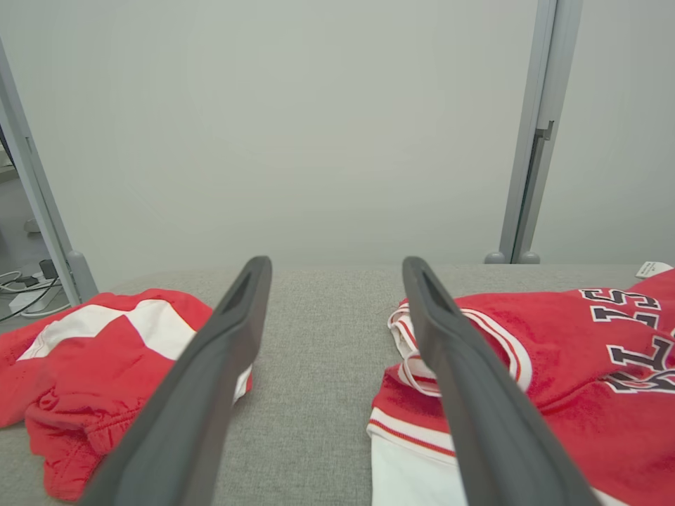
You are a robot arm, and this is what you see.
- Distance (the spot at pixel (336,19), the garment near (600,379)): 602mm
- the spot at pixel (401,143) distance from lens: 632mm
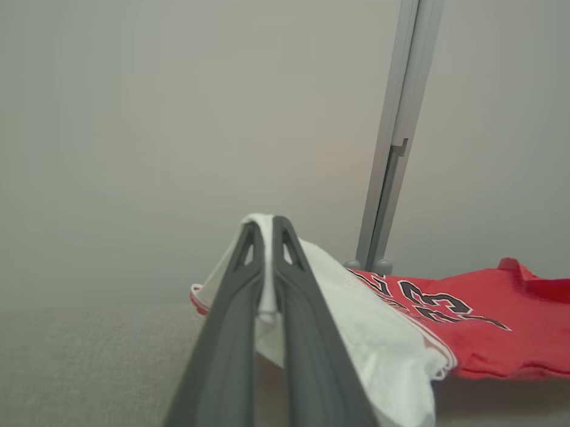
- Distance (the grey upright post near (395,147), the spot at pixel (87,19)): 540mm
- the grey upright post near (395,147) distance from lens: 551mm
